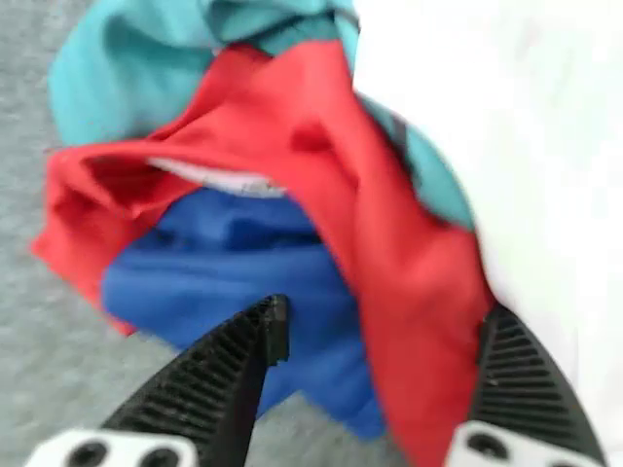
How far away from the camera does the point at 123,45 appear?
0.435ft

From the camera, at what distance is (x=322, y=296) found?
0.461ft

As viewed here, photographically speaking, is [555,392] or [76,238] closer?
[555,392]

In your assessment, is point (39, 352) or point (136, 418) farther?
point (39, 352)

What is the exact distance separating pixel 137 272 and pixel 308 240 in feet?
0.177

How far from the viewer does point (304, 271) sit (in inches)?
5.47

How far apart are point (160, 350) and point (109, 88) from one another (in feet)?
0.313

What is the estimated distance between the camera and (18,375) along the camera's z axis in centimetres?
16.2

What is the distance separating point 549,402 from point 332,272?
0.070 m

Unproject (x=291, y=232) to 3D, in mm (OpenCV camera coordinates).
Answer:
(-3, 1, 147)

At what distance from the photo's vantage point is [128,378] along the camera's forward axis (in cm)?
16.9

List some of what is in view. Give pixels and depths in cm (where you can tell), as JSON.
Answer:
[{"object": "rumpled red cotton shirt", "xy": [321, 165]}, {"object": "teal knit shirt", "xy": [147, 57], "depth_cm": 13.7}, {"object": "crumpled royal-blue cotton shirt", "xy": [224, 263], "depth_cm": 13.7}, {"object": "big white cotton shirt", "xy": [526, 147]}]

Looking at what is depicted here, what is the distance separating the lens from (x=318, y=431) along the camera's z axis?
0.183 m

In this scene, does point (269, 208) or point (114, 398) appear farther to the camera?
point (114, 398)

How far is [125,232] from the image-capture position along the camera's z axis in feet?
0.473

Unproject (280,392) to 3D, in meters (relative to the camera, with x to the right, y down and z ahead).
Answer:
(-0.007, 0.060, 0.165)

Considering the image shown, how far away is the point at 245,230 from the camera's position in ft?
0.473

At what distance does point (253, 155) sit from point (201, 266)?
38mm
